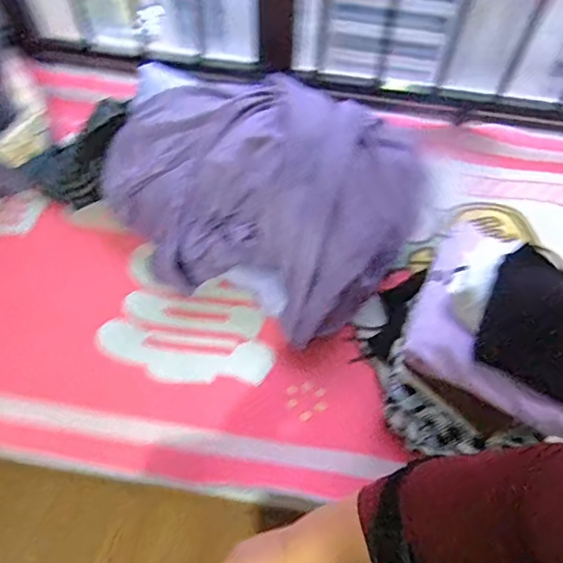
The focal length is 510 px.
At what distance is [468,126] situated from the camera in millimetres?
1076

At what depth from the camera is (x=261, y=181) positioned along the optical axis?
770 millimetres

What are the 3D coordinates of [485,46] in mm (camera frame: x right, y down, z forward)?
(411, -474, 1038)

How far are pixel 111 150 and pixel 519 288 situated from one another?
2.350 feet

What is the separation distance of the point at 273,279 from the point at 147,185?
0.277 metres

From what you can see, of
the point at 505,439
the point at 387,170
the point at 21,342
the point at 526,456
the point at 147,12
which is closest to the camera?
the point at 526,456

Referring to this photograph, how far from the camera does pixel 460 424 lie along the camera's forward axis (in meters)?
0.717

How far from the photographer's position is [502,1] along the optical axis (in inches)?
37.82

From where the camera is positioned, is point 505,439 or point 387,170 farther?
point 387,170

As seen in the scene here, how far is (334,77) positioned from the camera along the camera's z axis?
1060 millimetres

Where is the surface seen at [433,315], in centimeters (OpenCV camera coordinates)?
(19.8, 4.4, 67.4)

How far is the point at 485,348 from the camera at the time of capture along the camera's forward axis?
2.200 feet

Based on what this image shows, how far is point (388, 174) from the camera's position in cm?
81.3

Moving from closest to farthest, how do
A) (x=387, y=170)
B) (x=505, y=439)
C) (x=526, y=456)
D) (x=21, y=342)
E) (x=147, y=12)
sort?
(x=526, y=456) → (x=505, y=439) → (x=387, y=170) → (x=21, y=342) → (x=147, y=12)

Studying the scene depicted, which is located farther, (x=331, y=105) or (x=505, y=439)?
(x=331, y=105)

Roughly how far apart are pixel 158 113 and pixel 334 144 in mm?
357

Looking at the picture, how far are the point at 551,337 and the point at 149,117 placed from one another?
750mm

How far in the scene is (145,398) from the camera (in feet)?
3.184

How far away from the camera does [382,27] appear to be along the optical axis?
3.119 ft

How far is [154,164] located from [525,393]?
664mm

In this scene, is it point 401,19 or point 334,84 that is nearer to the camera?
point 401,19

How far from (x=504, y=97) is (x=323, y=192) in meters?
0.537

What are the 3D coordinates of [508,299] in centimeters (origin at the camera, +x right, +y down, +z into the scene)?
(30.4, 2.3, 68.8)
